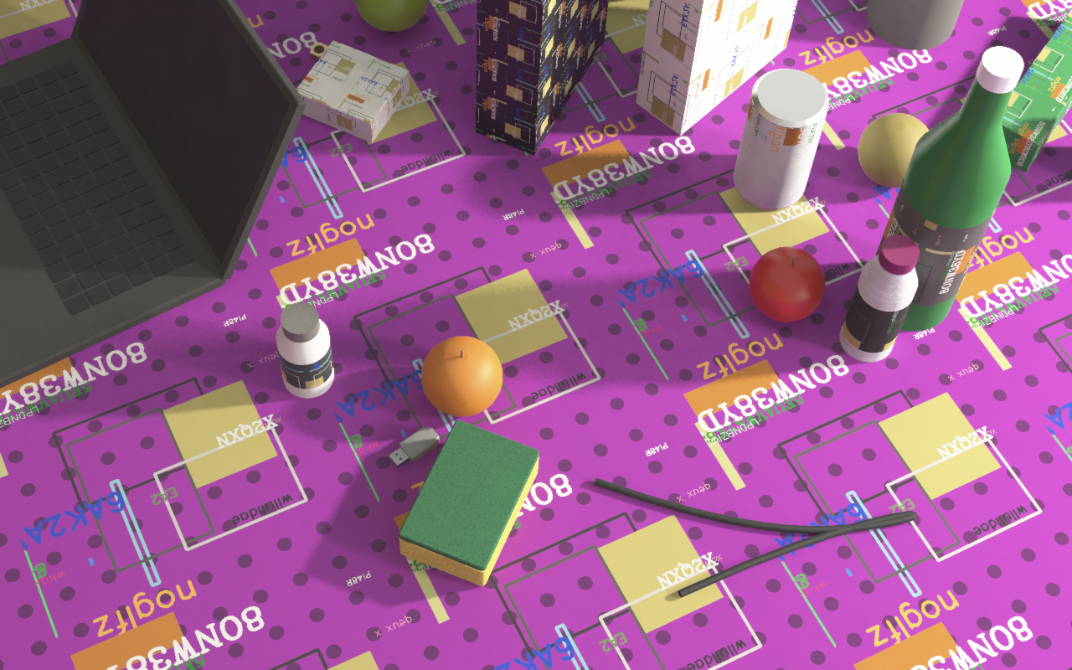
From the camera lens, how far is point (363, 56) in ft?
5.01

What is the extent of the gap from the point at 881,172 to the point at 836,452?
27.3 cm

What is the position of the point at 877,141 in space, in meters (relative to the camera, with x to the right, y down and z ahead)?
(0.303, -0.171, 1.458)

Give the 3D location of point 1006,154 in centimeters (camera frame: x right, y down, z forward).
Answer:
(36.1, -13.8, 126.1)

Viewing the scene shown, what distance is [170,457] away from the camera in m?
1.33

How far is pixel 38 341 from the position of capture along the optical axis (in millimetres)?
1367

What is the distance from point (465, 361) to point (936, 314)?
410 millimetres

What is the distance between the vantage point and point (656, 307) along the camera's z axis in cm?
142.2

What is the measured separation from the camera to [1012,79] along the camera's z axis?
3.878ft

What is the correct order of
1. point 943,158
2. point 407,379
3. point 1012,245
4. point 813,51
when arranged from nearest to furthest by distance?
point 943,158 < point 407,379 < point 1012,245 < point 813,51

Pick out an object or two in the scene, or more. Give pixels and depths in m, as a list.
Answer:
- nut (317, 48): 1.563 m
- ball (889, 147): 1.452 m

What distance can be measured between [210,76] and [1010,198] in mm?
723

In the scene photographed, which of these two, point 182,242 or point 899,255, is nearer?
point 899,255

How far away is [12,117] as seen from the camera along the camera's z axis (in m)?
1.49

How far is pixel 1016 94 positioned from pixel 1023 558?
45.3 centimetres

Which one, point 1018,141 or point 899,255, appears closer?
point 899,255

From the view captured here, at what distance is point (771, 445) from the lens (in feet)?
4.44

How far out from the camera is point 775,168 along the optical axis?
4.694ft
